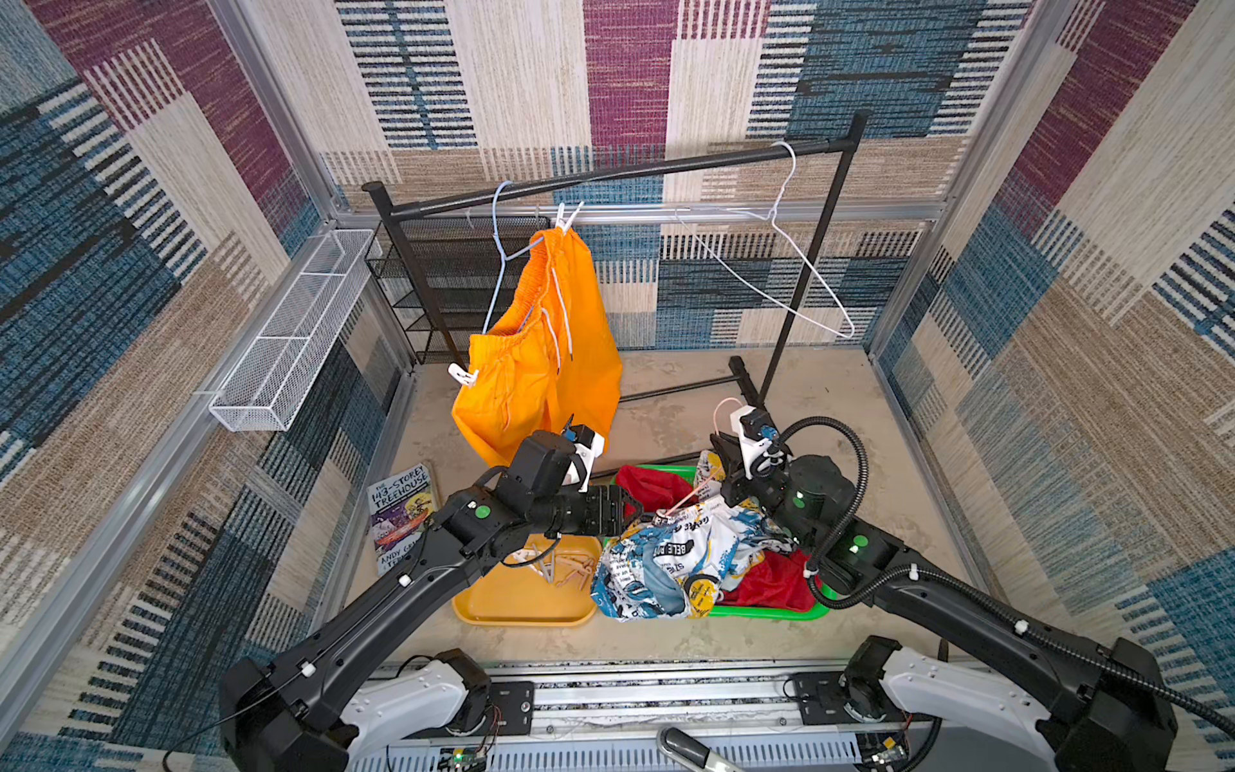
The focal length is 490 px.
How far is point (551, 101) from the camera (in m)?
0.807
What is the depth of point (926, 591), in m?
0.505
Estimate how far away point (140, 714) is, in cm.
57.0
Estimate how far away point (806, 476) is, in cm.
55.4
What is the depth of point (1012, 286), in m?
0.822
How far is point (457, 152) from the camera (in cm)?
87.0
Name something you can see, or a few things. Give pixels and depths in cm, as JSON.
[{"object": "white wire mesh basket", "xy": [269, 385], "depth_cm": 72.1}, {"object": "aluminium base rail", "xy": [757, 718], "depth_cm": 74.2}]
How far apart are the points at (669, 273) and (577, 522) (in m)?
0.665
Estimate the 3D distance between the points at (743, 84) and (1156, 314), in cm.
64.6
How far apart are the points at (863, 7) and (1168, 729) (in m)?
0.926
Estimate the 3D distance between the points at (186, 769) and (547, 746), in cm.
46.2
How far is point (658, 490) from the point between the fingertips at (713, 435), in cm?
19.2
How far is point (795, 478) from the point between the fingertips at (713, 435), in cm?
20.1
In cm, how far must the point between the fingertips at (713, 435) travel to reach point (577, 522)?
24.9
